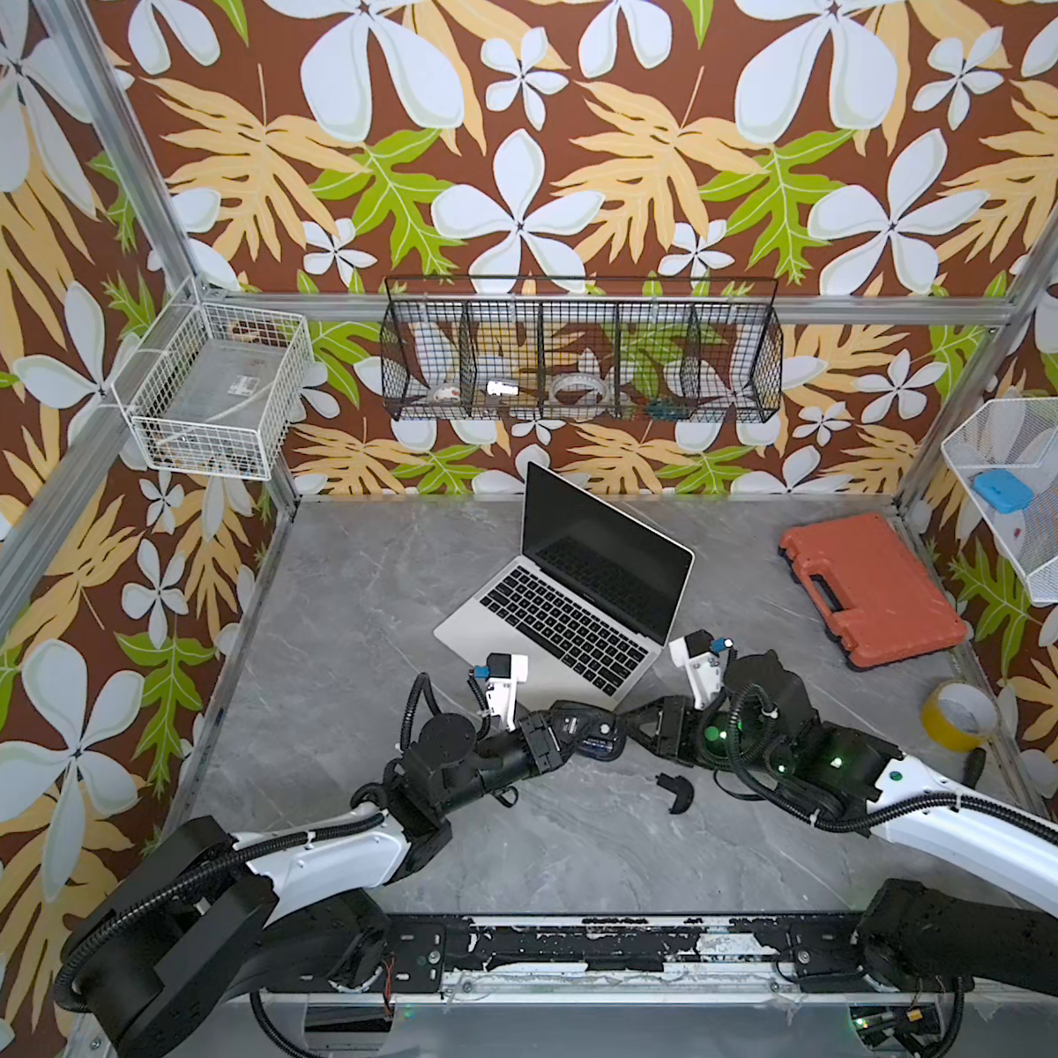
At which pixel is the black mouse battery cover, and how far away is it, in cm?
(681, 786), 88.2 cm
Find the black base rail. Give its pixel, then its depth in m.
(518, 955), 0.764 m
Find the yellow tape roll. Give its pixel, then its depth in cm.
(957, 716), 95.1 cm
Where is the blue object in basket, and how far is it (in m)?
(1005, 491), 0.870 m
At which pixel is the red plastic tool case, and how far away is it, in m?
(872, 601), 1.015 m
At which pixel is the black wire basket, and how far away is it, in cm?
(469, 348), 97.9 cm
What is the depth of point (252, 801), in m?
0.878
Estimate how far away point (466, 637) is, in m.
1.030
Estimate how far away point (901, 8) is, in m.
0.690
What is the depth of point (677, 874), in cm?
82.2
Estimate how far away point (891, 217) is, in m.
0.857
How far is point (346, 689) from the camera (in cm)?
98.6
